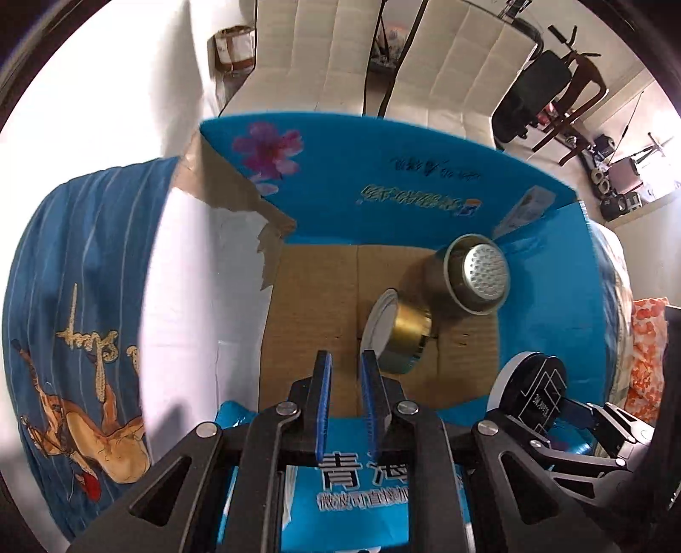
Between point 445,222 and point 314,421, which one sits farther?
point 445,222

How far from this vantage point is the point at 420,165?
16.6 centimetres

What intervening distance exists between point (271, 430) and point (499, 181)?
8.83 inches

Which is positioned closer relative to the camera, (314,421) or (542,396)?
(314,421)

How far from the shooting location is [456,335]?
0.778 feet

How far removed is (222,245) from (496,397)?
22.6cm

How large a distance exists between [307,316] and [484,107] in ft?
3.378

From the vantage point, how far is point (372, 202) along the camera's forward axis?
197mm

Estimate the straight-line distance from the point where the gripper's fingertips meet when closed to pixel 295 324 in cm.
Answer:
9.5

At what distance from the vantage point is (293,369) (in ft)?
0.689

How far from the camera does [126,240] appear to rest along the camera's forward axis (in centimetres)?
20.1

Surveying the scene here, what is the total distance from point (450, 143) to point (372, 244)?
118 millimetres

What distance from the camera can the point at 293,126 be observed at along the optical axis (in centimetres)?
13.6

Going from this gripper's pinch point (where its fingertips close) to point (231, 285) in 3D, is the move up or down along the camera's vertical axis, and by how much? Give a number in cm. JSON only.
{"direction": "up", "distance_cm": 3.8}

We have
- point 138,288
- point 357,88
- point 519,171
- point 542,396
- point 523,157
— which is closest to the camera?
point 542,396

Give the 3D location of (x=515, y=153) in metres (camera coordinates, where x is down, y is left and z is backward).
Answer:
(-0.916, -1.165, -1.300)

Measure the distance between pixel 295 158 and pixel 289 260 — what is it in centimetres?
9.3

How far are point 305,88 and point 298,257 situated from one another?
0.747 m

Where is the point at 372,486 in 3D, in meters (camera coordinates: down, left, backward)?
(0.134, -0.020, -0.141)

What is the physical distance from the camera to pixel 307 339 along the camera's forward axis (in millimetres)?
217

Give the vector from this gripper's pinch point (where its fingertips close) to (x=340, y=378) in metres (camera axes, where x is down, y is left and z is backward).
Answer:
(0.042, 0.002, -0.085)

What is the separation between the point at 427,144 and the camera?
151mm

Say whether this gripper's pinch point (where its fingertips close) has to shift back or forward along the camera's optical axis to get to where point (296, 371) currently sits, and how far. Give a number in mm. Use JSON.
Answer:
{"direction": "forward", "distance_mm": 80}

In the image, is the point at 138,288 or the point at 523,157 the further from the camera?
the point at 523,157

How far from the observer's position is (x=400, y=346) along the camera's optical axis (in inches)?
6.78

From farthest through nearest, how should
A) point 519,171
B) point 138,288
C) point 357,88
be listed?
point 357,88
point 138,288
point 519,171

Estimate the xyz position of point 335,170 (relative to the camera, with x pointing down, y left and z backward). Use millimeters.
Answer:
(-83, 5, -169)
